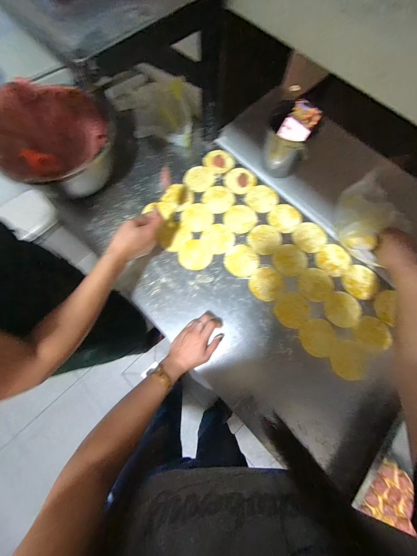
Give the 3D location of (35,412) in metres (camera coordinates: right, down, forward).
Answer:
(-0.958, 0.749, 1.203)

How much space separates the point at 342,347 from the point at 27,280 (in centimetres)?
65.9

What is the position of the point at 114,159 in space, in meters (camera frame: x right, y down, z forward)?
(-0.244, -0.305, 0.561)

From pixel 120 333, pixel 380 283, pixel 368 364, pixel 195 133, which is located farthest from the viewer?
pixel 120 333

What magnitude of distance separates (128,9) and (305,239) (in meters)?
0.571

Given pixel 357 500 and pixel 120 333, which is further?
pixel 120 333

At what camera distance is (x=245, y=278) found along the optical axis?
53.9cm

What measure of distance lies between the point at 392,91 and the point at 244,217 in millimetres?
338

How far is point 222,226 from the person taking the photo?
579mm

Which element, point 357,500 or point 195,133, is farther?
point 195,133

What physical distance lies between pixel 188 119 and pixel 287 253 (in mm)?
490

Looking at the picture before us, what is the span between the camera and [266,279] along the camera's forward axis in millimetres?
537

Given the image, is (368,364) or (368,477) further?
(368,364)

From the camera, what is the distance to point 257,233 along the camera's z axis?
57.3cm

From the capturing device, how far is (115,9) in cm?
37.3

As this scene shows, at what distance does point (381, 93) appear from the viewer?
348mm

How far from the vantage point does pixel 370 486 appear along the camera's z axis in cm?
39.8

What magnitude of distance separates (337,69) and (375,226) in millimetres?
335

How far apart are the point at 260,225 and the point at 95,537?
60.7 centimetres

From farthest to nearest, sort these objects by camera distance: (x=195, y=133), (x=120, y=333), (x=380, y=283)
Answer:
(x=120, y=333), (x=195, y=133), (x=380, y=283)

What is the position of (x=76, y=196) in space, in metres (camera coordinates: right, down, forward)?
(-0.346, -0.212, 0.566)

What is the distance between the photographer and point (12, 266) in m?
0.361

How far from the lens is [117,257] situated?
0.403m
